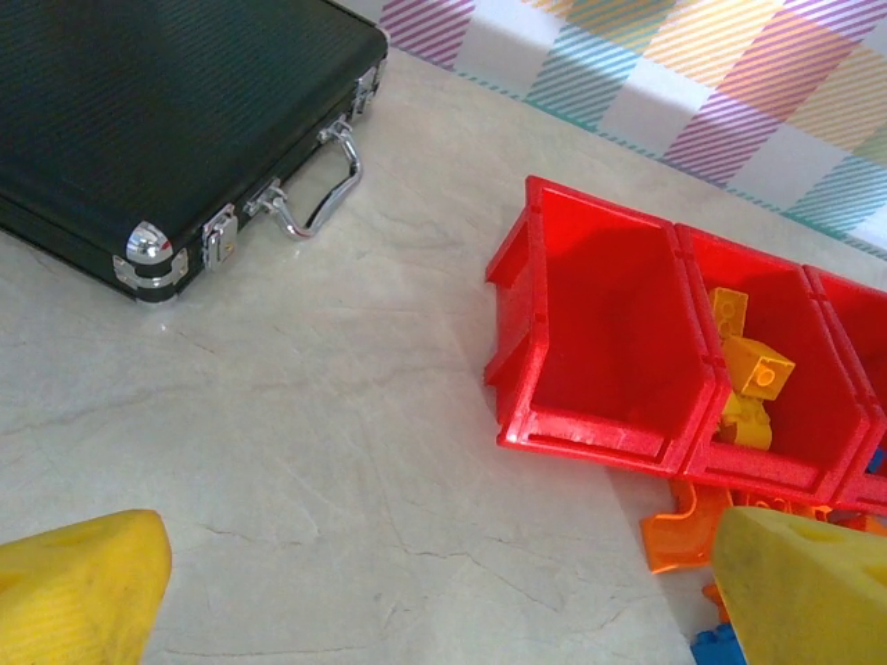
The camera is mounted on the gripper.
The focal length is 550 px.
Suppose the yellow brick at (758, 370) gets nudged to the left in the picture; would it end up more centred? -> yes
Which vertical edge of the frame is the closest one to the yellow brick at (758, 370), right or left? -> right
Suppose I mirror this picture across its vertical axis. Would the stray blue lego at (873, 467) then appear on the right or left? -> left
